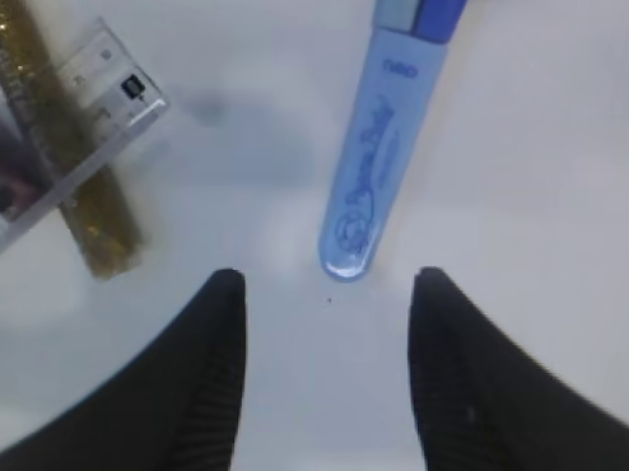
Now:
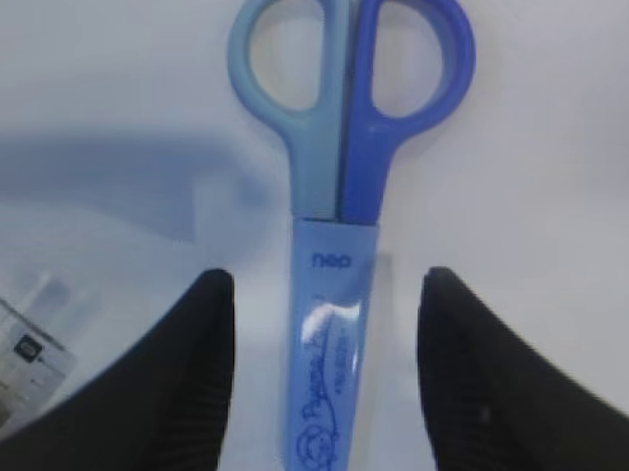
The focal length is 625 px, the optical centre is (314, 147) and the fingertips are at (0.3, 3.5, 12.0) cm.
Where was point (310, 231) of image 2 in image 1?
[386, 39]
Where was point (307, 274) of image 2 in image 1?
[376, 75]
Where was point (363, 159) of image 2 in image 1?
out of view
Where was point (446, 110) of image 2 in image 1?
out of view
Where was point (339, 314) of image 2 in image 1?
[396, 116]
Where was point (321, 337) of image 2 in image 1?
[376, 135]
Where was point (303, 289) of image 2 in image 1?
[370, 88]
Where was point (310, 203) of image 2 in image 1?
[391, 15]
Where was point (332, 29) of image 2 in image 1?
out of view
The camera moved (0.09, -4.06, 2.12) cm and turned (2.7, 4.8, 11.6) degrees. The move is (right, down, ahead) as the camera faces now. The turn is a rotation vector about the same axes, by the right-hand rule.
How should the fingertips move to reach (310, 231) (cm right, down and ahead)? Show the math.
Match in image 1: (386, 39)
Lens distortion: small
With the camera's turn undone = (386, 39) rotated by (-2.7, -4.8, -11.6) degrees = (313, 63)
Shift in y = 63 - 231 = -168 px
Pixels from centre = 63 - 147 = -84 px
Depth = (focal length * move down - pixels from centre * move ahead) / shift = (625 * (-4.06) - (-84) * 2.12) / (-168) = (-2537.5 - (-178.08)) / (-168) = -2359.42 / (-168) = 14.0 cm
Right of the camera = (x - centre x) * depth / focal length = (310 - 314) * 14.0 / 625 = -0.1 cm
Down from the camera = (y - centre y) * depth / focal length = (231 - 147) * 14.0 / 625 = 1.9 cm
From the fingertips = (right, down, depth) - fingertips = (-0.1, 1.9, 14.0) - (0.3, 3.5, 12.0) = (-0.4, -1.6, 2.0) cm
If I closed now, would that point be between the fingertips? no
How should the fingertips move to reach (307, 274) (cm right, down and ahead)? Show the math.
Match in image 1: (376, 75)
Lens distortion: small
With the camera's turn undone = (376, 75) rotated by (-2.7, -4.8, -11.6) degrees = (311, 99)
Shift in y = 99 - 274 = -175 px
Pixels from centre = 99 - 147 = -48 px
Depth = (focal length * move down - pixels from centre * move ahead) / shift = (625 * (-4.06) - (-48) * 2.12) / (-175) = (-2537.5 - (-101.76)) / (-175) = -2435.74 / (-175) = 13.9 cm
Right of the camera = (x - centre x) * depth / focal length = (307 - 314) * 13.9 / 625 = -0.2 cm
Down from the camera = (y - centre y) * depth / focal length = (274 - 147) * 13.9 / 625 = 2.8 cm
From the fingertips = (right, down, depth) - fingertips = (-0.2, 2.8, 13.9) - (0.3, 3.5, 12.0) = (-0.5, -0.7, 1.9) cm
If I closed now, would that point be between the fingertips? no
